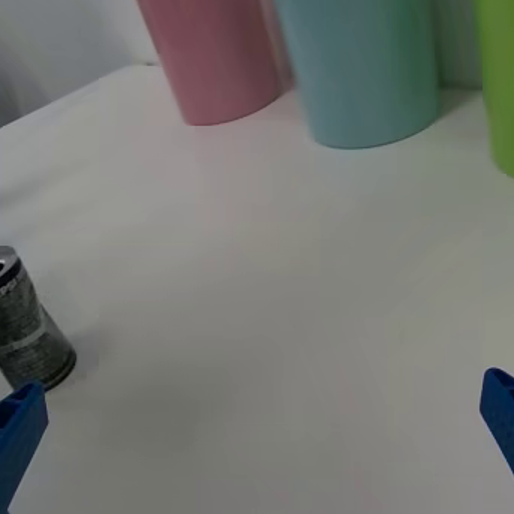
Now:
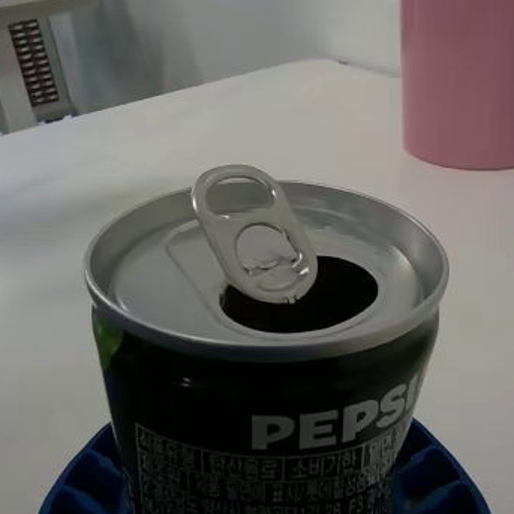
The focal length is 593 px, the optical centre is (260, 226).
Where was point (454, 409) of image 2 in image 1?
[186, 253]
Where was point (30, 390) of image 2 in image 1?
out of view
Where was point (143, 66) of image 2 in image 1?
out of view
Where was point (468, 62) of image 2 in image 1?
[195, 53]
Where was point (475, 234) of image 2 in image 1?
[217, 162]
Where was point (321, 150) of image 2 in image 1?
[128, 135]
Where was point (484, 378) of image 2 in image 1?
[205, 235]
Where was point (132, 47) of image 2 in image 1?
out of view
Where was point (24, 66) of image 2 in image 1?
out of view
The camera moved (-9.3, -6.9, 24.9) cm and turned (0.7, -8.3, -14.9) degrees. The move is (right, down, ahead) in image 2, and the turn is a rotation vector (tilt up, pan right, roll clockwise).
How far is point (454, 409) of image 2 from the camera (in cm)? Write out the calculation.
Match in image 1: (186, 253)
Lens distortion: small
Corrected for the turn = (186, 253) rotated by (-0.7, 8.3, 14.9) degrees = (266, 251)
Disparity in x = 266 - 454 = -188 px
Pixels from centre = 266 - 260 = 6 px
Depth = (focal length * move right - pixels from centre * move ahead) / disparity = (593 * (-9.3) - 6 * 24.9) / (-188) = (-5514.9 - 149.4) / (-188) = -5664.3 / (-188) = 30.1 cm
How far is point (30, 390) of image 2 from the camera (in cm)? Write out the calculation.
Match in image 1: out of view, so can't triangulate
Depth by eye ≈ 34.2 cm
